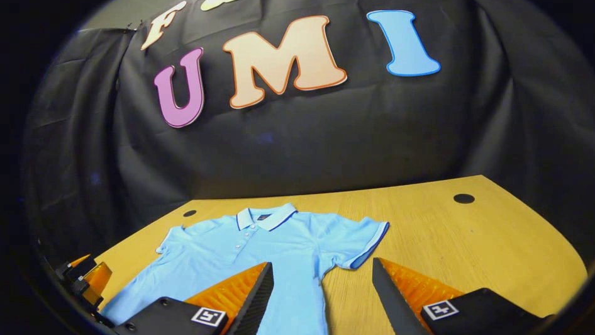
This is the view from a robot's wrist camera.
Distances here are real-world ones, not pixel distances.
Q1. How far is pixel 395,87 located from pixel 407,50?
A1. 14.8cm

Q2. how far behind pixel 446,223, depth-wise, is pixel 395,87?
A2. 16.5cm

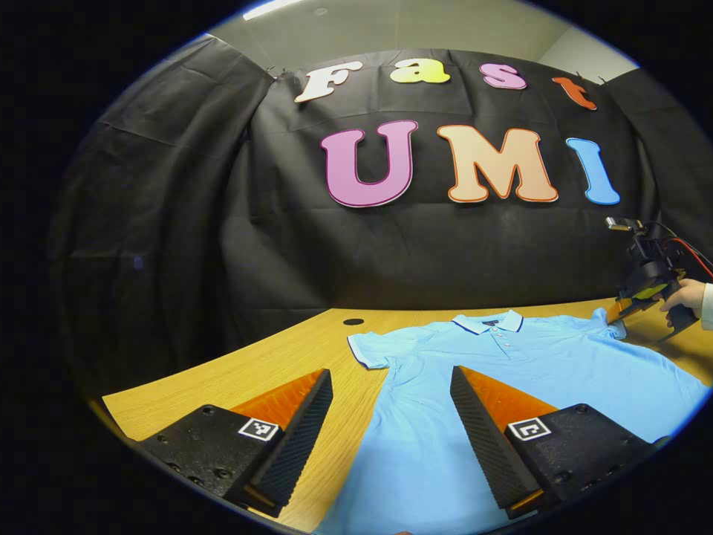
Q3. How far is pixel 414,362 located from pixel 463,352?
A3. 8.3cm

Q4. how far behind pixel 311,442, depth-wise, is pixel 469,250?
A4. 50.8cm

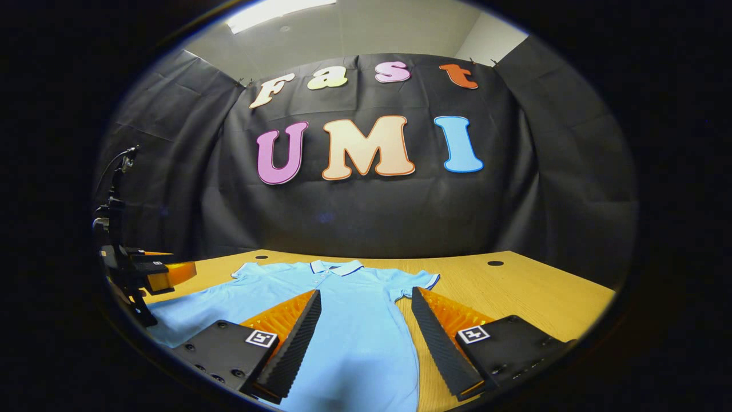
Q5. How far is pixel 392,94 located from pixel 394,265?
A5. 83.8cm

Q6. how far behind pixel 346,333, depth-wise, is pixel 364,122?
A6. 48.5cm

